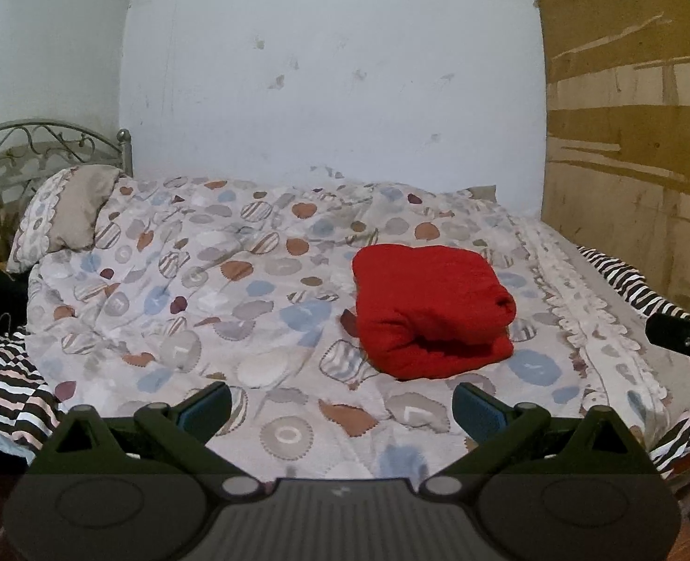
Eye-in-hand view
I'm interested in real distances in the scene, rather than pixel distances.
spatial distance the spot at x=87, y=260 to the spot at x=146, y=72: 149.9cm
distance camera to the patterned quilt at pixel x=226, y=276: 61.6cm
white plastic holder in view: no
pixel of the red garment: x=432, y=312
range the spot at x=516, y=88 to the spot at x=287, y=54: 118.6cm
